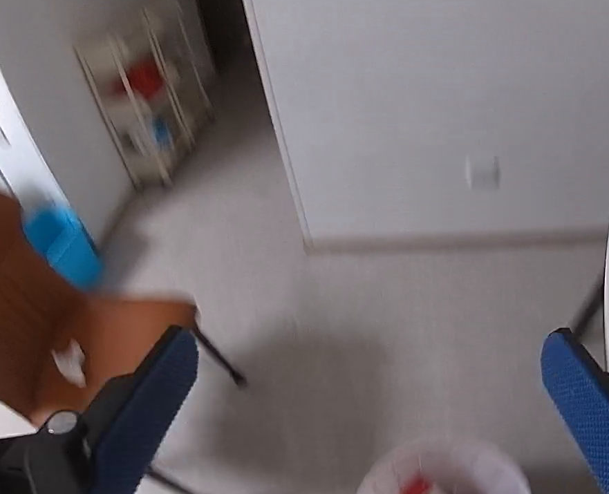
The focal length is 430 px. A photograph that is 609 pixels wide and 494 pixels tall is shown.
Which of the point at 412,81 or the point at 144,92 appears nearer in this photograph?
the point at 412,81

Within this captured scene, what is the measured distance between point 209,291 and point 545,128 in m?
1.277

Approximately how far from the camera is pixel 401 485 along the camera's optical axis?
0.631m

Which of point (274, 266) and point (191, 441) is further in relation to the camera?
point (274, 266)

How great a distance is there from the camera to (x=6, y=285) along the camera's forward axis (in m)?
0.854

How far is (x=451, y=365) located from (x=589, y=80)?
36.21 inches

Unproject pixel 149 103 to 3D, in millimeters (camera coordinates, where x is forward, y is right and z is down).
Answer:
(1909, -778, -681)

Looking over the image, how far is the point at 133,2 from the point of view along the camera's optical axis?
1.970 m

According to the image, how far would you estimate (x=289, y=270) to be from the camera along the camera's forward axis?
5.148 ft

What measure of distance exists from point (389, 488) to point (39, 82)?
6.090 feet

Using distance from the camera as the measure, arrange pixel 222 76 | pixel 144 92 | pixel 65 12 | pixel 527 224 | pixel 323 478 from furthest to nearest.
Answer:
pixel 222 76 > pixel 144 92 > pixel 65 12 > pixel 527 224 > pixel 323 478

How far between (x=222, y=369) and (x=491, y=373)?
0.836 meters

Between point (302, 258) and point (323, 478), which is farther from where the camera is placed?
point (302, 258)

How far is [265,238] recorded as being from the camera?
171.5 cm

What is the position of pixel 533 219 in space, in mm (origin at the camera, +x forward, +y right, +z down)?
(1326, 793, -90)

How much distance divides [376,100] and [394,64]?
12.2cm

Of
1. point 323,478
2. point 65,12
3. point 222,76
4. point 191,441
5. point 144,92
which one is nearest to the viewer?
point 323,478

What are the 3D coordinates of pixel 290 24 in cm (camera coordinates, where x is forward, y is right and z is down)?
(99.0, -5.1, -56.7)

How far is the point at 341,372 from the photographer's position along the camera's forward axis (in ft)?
4.086

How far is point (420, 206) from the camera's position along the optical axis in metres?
1.376

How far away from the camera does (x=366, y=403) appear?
1159 mm

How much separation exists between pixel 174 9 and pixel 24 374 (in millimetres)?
2035

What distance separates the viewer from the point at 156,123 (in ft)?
6.630
